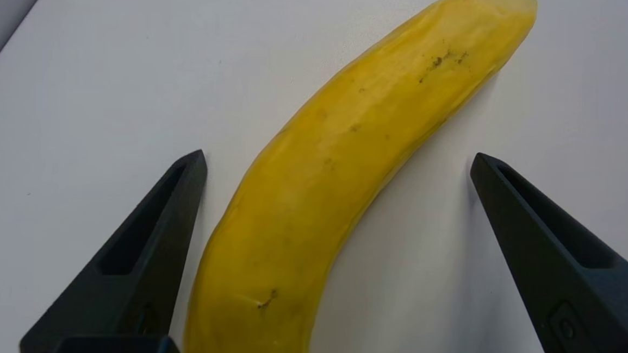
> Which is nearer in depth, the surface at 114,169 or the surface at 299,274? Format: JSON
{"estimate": "surface at 299,274"}
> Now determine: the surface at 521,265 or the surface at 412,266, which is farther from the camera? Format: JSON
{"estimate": "surface at 412,266"}
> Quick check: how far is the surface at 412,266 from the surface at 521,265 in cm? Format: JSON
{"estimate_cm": 4.8}
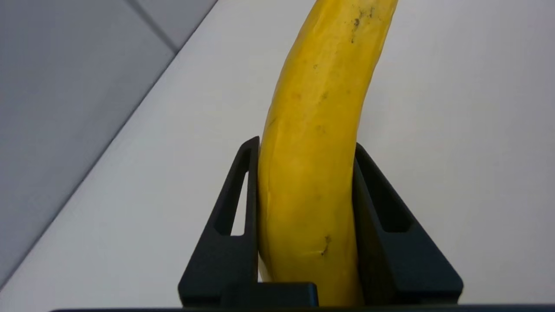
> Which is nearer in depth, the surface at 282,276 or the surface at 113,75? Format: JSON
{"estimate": "surface at 282,276"}
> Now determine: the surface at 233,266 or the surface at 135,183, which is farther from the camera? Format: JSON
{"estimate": "surface at 135,183"}
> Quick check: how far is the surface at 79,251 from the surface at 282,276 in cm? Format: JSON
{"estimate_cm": 36.5}
